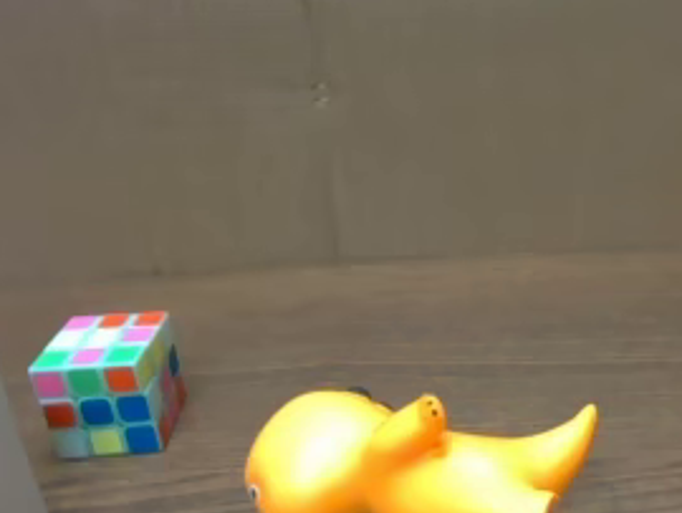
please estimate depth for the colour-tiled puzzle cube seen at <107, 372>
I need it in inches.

approximately 16.1 inches

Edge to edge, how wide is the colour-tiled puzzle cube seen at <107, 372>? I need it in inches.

approximately 2.9 inches

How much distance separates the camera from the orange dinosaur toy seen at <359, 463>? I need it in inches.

approximately 13.0 inches

